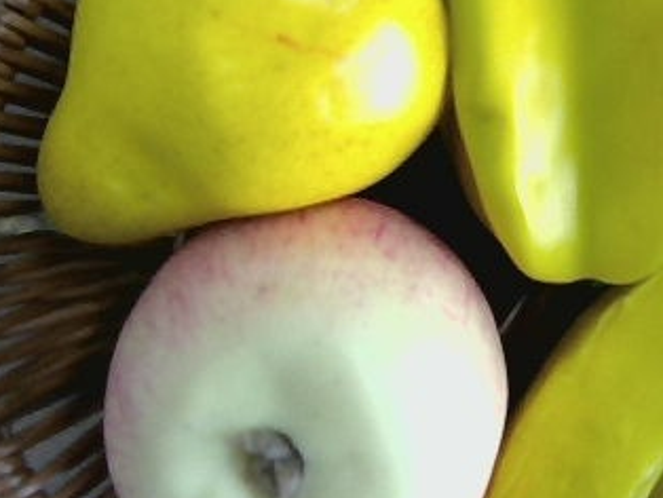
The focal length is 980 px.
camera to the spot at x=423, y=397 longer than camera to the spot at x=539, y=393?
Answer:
no
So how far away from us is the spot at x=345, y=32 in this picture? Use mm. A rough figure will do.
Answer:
about 158 millimeters
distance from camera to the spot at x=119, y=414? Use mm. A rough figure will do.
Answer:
about 182 millimeters
